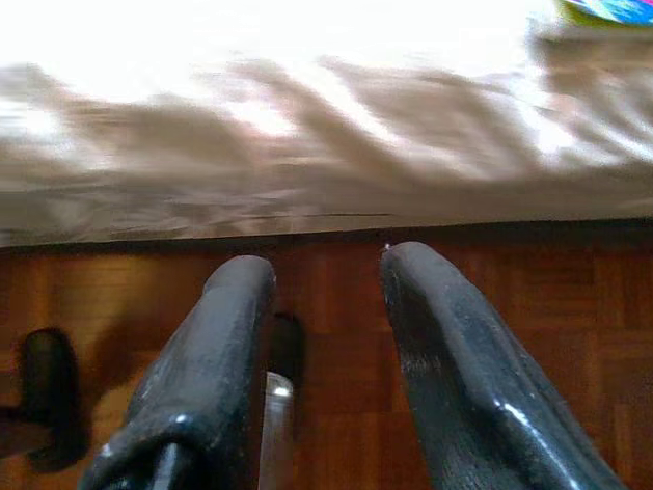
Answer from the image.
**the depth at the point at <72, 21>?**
The depth is 9.5 inches.

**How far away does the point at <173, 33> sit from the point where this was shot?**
Roughly 9.6 inches from the viewpoint.

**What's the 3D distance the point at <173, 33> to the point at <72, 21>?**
Looks like 2.4 inches.

